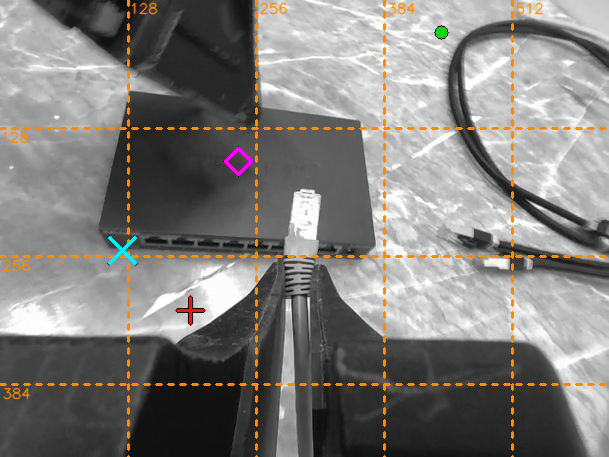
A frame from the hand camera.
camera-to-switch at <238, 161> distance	0.236 m
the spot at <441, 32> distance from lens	0.396 m
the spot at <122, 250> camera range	0.220 m
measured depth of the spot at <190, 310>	0.215 m
